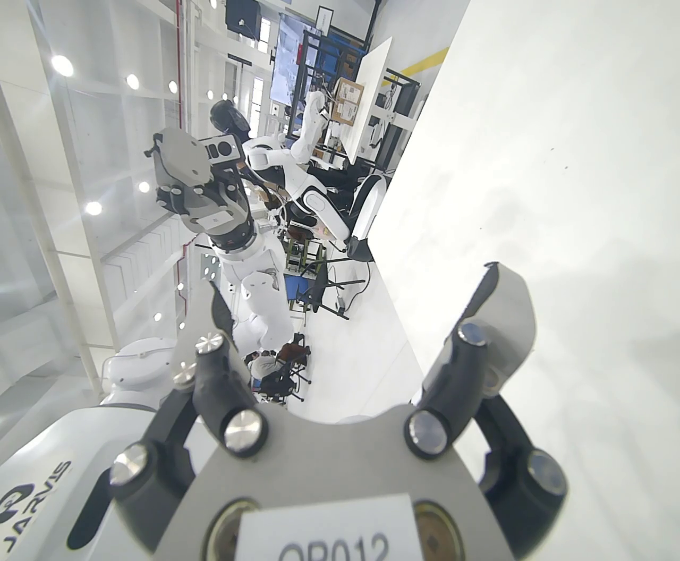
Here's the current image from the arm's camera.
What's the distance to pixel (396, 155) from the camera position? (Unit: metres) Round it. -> Close to 2.34 metres.
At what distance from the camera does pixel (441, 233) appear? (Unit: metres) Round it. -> Roughly 0.35 metres.
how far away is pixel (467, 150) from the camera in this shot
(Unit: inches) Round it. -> Somewhere near 13 inches.
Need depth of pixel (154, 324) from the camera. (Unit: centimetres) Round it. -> Pixel (154, 324) sits about 500 centimetres away.
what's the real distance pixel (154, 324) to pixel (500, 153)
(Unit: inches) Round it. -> They're about 255 inches apart.
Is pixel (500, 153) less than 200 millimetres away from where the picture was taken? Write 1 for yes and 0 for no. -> 0
